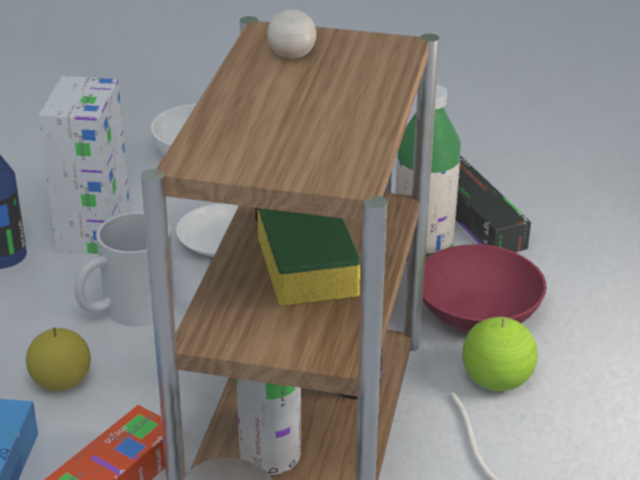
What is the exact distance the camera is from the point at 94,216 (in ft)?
4.513

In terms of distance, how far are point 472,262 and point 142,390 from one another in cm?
37.6

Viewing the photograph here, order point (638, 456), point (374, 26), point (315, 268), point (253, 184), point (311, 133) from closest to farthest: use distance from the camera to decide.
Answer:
point (253, 184) < point (311, 133) < point (315, 268) < point (638, 456) < point (374, 26)

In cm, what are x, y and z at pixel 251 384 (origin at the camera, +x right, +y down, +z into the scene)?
(-5.6, 11.8, 104.2)

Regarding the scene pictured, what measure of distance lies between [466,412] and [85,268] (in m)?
0.394

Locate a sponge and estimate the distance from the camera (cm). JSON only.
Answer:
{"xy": [308, 256], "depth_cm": 102.9}

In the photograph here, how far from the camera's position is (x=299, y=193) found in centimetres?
88.0

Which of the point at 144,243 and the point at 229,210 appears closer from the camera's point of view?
the point at 144,243

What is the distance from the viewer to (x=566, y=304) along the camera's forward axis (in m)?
1.334

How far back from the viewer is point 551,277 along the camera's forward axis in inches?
54.08

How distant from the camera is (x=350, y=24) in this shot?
74.94 inches

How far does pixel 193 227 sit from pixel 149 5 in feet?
2.089

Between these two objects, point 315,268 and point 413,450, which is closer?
point 315,268

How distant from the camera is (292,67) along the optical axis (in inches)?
40.87

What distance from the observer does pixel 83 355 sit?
1.196 meters

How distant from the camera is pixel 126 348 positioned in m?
1.269

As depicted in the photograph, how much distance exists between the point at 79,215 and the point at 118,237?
8.5 cm

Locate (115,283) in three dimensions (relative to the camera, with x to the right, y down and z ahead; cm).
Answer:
(-20.4, 4.3, 127.3)

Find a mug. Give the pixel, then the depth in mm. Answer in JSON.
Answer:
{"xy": [122, 271], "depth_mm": 1261}
